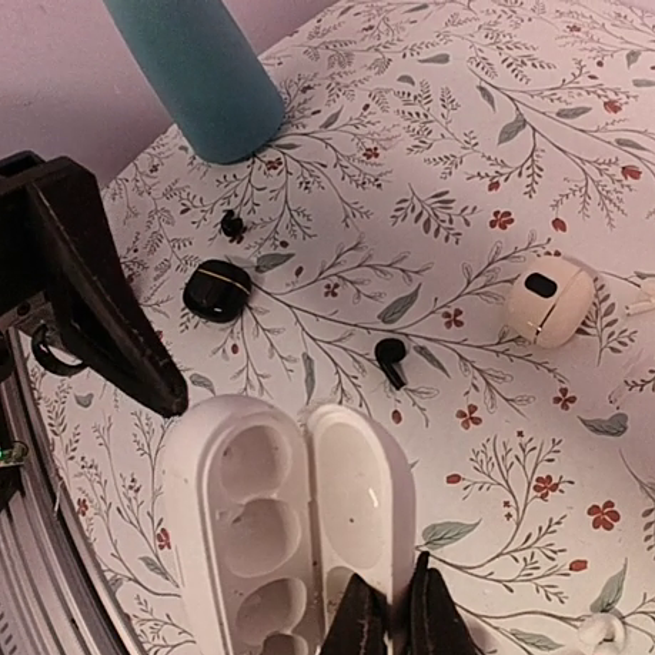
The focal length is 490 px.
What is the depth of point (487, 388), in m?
0.272
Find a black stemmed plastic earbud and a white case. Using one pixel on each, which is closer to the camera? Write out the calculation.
Black stemmed plastic earbud: pixel (390, 350), depth ≈ 28.6 cm
White case: pixel (278, 513), depth ≈ 8.5 cm
Compare the depths: 8.5 < 28.6
Answer: white case
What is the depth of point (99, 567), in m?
0.289
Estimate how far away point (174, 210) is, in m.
0.415
